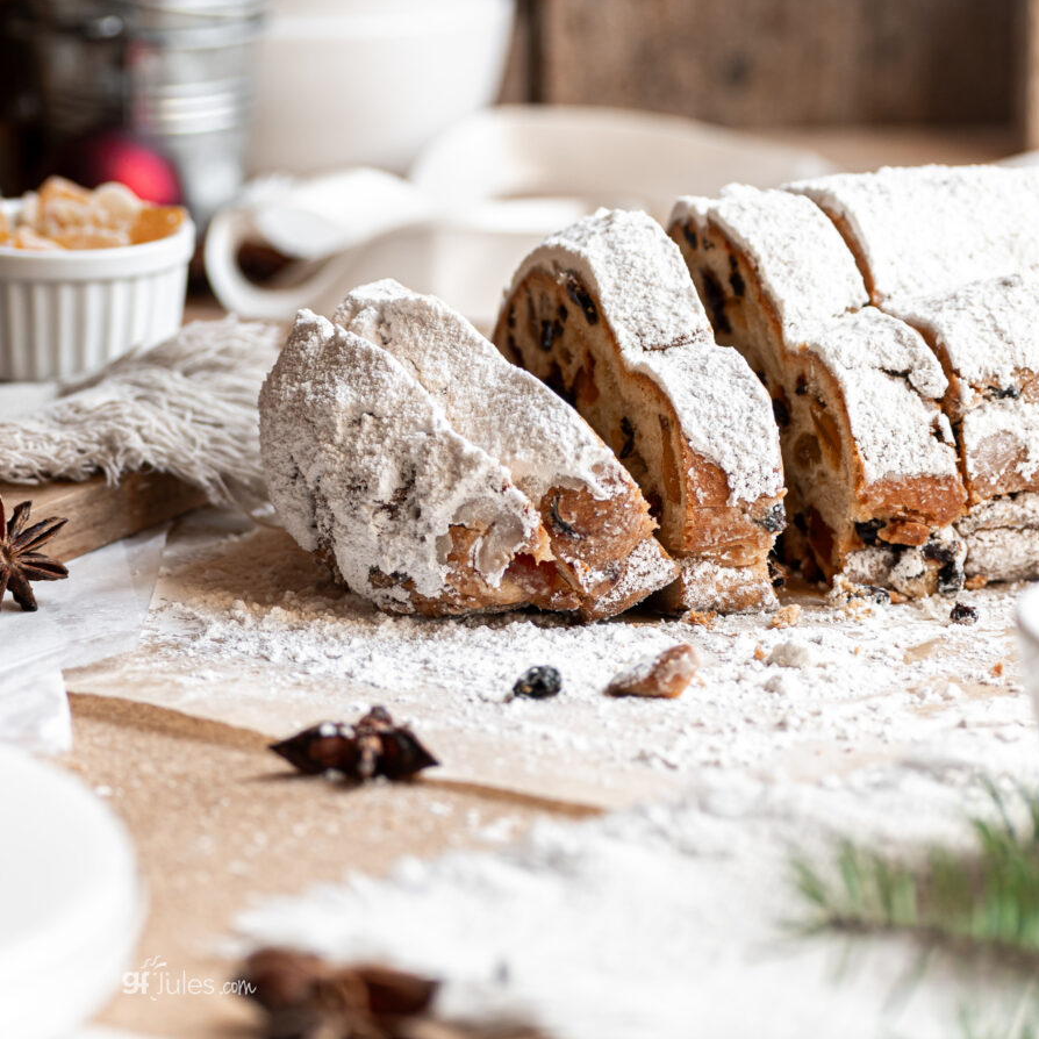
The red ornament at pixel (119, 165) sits 31.2 inches from the camera.
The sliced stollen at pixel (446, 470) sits 21.1 inches from the camera.
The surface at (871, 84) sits 38.7 inches from the camera.
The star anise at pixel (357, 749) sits 19.2 inches from the camera.
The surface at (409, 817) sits 18.8 inches from the camera.
